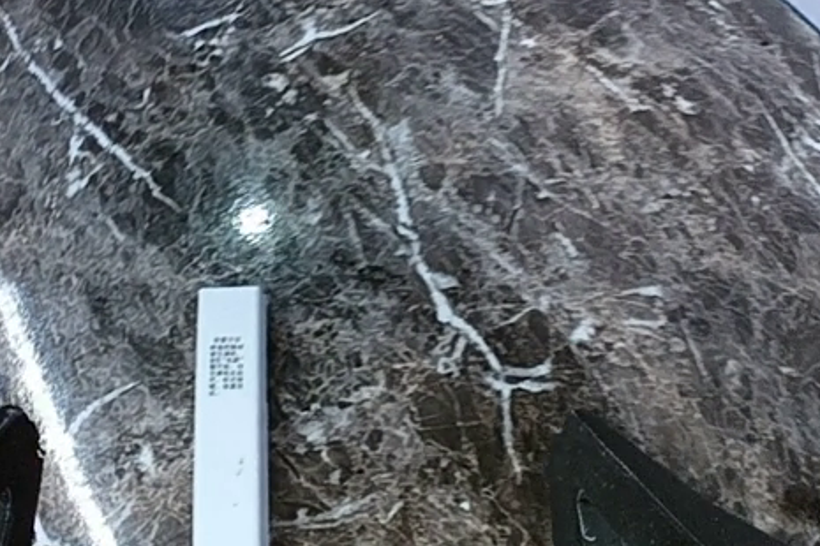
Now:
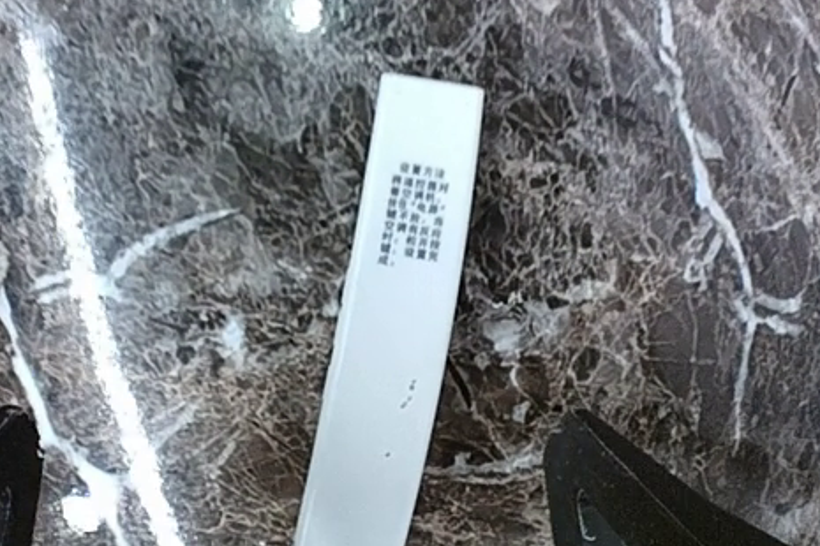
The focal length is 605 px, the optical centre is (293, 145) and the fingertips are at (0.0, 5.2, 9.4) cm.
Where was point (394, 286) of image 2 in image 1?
[219, 406]
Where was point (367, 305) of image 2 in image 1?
[205, 420]
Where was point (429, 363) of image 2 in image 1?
[248, 448]
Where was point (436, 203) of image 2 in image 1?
[237, 356]
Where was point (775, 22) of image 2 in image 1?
[496, 175]
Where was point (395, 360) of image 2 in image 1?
[226, 450]
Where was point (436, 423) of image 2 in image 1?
[276, 491]
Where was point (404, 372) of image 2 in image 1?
[234, 455]
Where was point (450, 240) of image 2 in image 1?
[249, 375]
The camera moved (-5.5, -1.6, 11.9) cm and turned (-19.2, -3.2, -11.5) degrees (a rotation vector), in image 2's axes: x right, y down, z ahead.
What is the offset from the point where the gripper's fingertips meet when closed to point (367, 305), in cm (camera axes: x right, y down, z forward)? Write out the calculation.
Same point in image 1: (205, 420)
Lens distortion: too large to triangulate
Depth by eye ≈ 14.7 cm
Right of the camera ≈ 1.9 cm
Down from the camera ≈ 4.0 cm
Offset = (right, down, depth) - fingertips = (1.9, 4.0, 14.7) - (0.0, 5.2, 9.4) = (1.9, -1.2, 5.3) cm
Between the fingers? no
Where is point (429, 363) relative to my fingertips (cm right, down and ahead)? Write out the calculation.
Same point in image 1: (248, 448)
Lens distortion: too large to triangulate
Depth by eye ≈ 14.2 cm
Right of the camera ≈ 3.4 cm
Down from the camera ≈ 5.4 cm
Offset = (right, down, depth) - fingertips = (3.4, 5.4, 14.2) - (0.0, 5.2, 9.4) = (3.4, 0.2, 4.8) cm
Between the fingers? no
